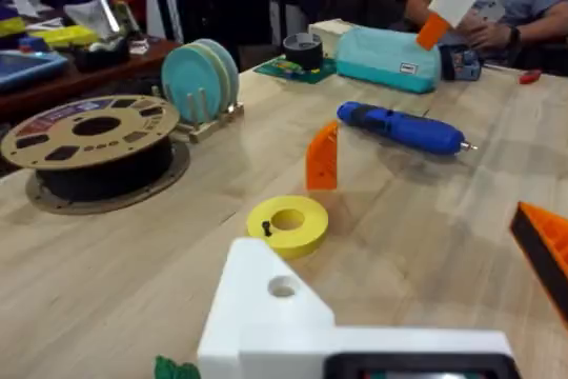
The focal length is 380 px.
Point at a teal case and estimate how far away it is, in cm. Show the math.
Pixel: (382, 57)
Opposite edges: (338, 48), (440, 68)
Span in the image = √((440 - 338)² + (68 - 48)²) = 104 px
Physical span ≈ 22.2 cm
Depth = focal length · physical span / span in the image = 380 · 22.2 / 104 = 81.1 cm
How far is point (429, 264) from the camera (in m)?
0.390
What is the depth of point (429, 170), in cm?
53.3
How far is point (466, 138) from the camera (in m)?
0.610
